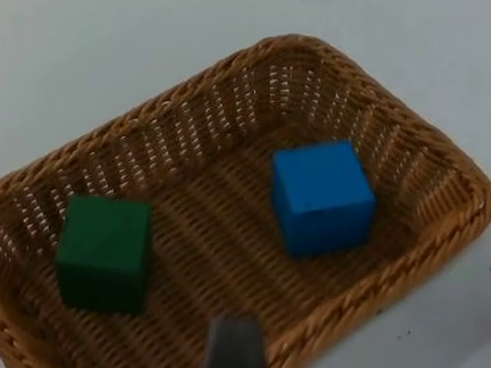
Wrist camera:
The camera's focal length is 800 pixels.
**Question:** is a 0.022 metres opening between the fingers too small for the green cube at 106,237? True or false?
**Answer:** true

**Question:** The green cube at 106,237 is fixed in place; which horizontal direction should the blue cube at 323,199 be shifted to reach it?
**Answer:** left

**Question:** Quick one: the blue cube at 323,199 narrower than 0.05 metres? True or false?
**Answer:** false

